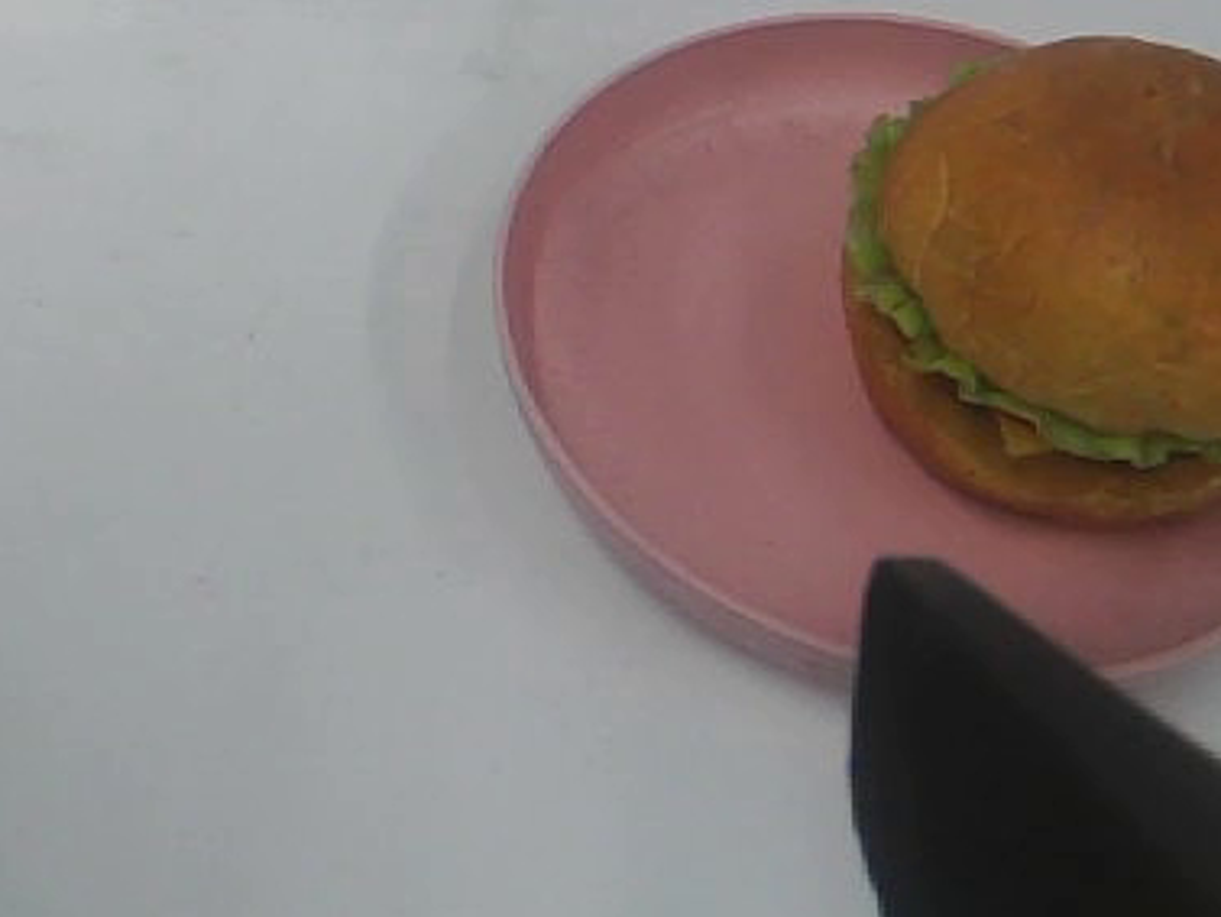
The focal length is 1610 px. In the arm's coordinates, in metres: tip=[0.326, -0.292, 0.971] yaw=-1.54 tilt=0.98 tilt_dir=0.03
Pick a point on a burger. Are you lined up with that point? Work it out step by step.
Burger: at (1118, 273)
Spot straight below the gripper: below the image
Gap right in the image ~ 0.152 m
Gap up in the image ~ 0.143 m
Image right, in the arm's axes = (cos(yaw), sin(yaw)) = (cos(-1.54), sin(-1.54)) = (0.031, -1.000)
Image up, in the arm's axes = (-sin(yaw), cos(yaw)) = (1.000, 0.031)
Move = gap right * image right + gap up * image up = 0.152 * (0.031, -1.000) + 0.143 * (1.000, 0.031) = (0.148, -0.148) m
New position = tip + move = (0.326, -0.292) + (0.148, -0.148) = (0.474, -0.440) m
Length of the move = sqrt(0.148**2 + (-0.148)**2) = 0.209 m
Lined up (within 0.02 m)? 0.209 >= 0.02, so no
